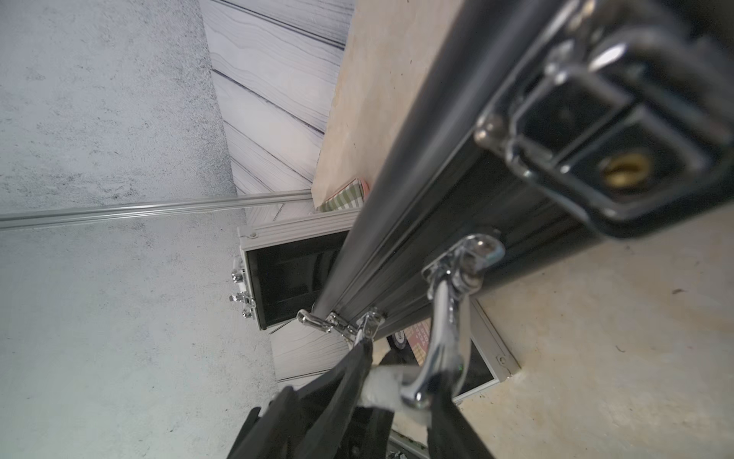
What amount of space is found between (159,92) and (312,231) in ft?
1.652

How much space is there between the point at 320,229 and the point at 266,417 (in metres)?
0.224

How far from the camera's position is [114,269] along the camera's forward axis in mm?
698

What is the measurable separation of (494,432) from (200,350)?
0.720m

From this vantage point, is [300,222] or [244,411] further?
[244,411]

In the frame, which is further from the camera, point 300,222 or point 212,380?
point 212,380

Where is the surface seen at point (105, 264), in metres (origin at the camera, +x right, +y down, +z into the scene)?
(-0.700, 0.051, 0.696)

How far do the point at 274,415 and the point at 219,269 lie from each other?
82.8 cm

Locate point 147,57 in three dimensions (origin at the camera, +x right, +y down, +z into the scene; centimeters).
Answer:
(-38.6, -31.4, 46.0)

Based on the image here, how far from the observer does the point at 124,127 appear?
54.9 centimetres

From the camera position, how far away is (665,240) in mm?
152

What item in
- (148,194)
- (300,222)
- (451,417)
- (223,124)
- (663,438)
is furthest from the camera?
(148,194)

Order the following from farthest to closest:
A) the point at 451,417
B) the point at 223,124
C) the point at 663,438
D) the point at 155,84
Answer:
1. the point at 223,124
2. the point at 155,84
3. the point at 663,438
4. the point at 451,417

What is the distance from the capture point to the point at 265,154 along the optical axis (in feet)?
2.472

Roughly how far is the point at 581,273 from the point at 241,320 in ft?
2.610

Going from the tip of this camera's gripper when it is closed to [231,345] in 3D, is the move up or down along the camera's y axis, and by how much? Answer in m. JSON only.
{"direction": "down", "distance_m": 0.216}

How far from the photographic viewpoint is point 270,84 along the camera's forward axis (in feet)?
1.879

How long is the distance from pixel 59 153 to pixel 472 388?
2.876 ft

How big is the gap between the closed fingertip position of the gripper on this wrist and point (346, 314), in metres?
0.085

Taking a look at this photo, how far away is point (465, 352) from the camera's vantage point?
80 millimetres

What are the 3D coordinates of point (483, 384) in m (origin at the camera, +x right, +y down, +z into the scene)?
(0.124, 0.134, 0.265)

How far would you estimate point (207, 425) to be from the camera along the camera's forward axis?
64.4 cm

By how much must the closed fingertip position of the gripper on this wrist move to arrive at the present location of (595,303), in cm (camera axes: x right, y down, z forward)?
(17.2, -1.0, 9.4)

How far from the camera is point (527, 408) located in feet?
0.836

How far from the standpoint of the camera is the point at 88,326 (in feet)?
2.089

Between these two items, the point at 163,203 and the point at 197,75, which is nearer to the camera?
the point at 197,75

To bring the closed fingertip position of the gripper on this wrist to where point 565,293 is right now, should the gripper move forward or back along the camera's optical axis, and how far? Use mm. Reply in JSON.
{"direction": "forward", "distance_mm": 112}
